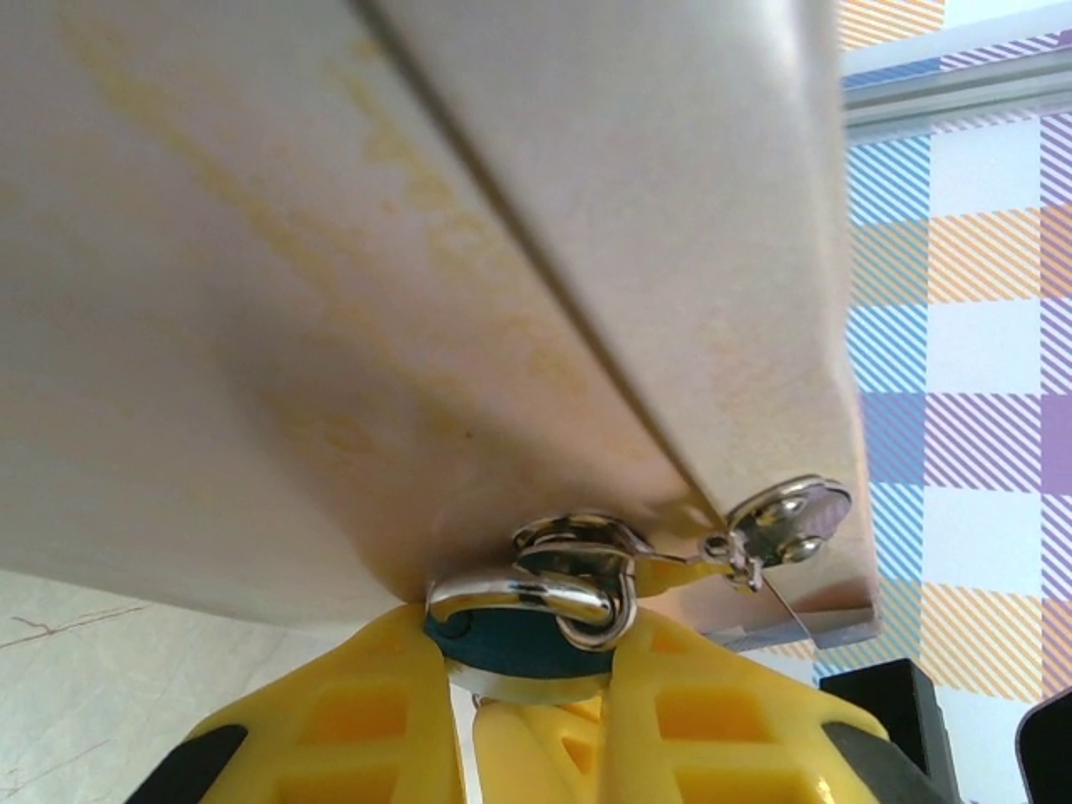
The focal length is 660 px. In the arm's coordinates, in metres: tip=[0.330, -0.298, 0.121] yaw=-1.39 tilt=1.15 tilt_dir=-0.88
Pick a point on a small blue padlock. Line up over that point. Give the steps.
Small blue padlock: at (508, 647)
Going straight down, the gripper lands at: (108, 572)
Error right in the picture ≈ -0.015 m (measured parallel to the ground, though from here the point appears right of the landing spot)
Error up in the picture ≈ 0.007 m (measured parallel to the ground, though from here the point appears below the landing spot)
Picture right, in the arm's axes = (cos(yaw), sin(yaw)) = (cos(-1.39), sin(-1.39)) = (0.180, -0.984)
Picture up, in the arm's axes = (-sin(yaw), cos(yaw)) = (0.984, 0.180)
Move = error right · picture right + error up · picture up = -0.015 · (0.180, -0.984) + 0.007 · (0.984, 0.180) = (0.004, 0.016) m
Goal = tip + move = (0.330, -0.298) + (0.004, 0.016) = (0.334, -0.282) m
Distance to move = √(0.004² + 0.016²) = 0.016 m
Lined up to begin with (within 0.02 m)? 0.016 < 0.02, so yes
